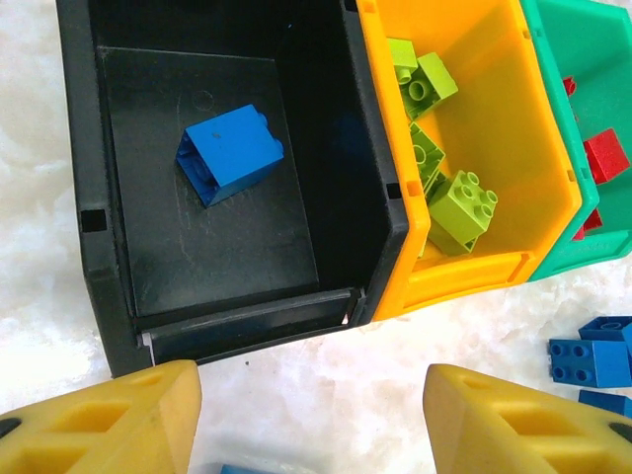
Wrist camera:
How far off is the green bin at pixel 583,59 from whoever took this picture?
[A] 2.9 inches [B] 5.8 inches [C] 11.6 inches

[C]

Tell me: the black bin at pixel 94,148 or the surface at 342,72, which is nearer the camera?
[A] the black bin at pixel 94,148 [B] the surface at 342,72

[A]

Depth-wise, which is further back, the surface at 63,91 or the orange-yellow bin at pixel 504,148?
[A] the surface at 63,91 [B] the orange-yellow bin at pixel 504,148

[B]

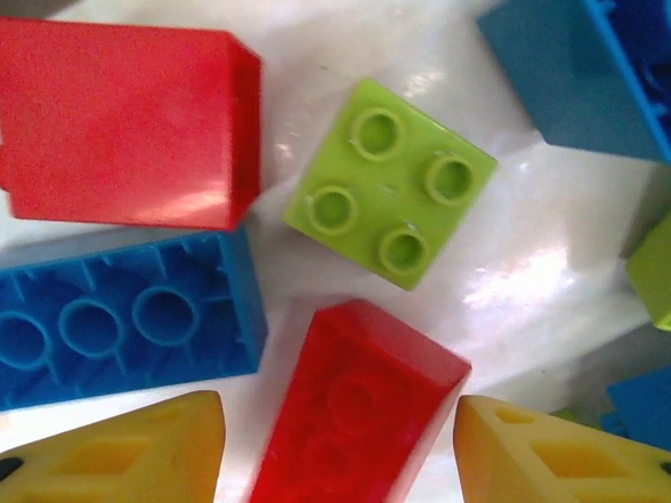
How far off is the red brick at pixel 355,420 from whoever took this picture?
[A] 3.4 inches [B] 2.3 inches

[A]

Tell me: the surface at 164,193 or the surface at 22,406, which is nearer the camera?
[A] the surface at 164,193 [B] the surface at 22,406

[A]

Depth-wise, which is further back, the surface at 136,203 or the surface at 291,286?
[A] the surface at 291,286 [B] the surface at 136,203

[A]

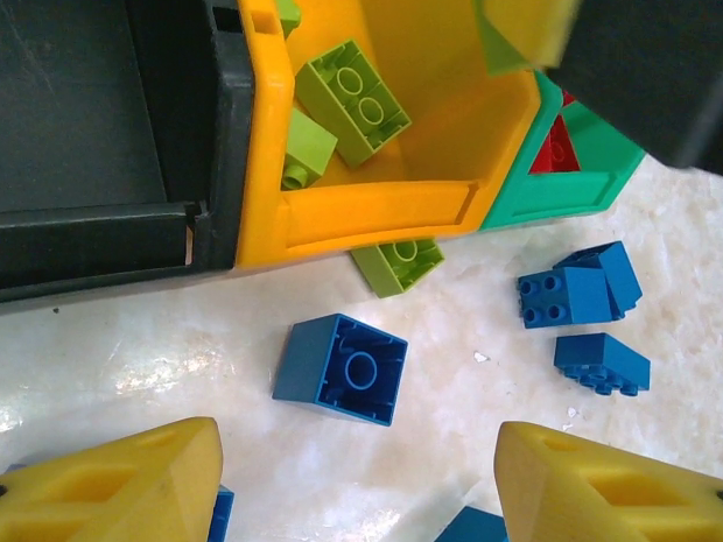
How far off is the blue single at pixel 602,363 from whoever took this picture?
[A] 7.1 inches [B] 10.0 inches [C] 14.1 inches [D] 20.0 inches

[B]

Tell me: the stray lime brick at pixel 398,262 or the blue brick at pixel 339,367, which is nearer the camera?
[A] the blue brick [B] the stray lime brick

[A]

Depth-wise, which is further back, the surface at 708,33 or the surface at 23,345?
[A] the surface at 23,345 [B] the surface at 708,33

[A]

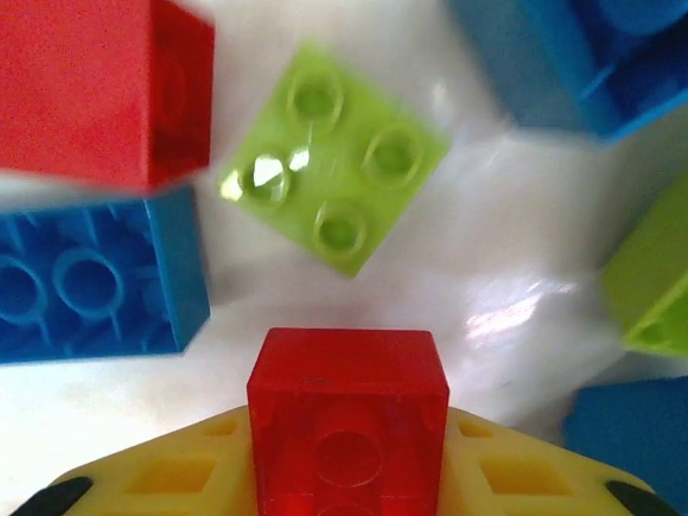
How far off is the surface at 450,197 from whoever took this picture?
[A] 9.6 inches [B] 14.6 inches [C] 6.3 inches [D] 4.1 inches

[D]

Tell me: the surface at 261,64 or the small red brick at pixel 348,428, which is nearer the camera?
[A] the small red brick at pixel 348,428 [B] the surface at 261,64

[A]

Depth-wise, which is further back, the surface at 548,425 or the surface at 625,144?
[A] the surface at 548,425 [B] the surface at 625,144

[A]

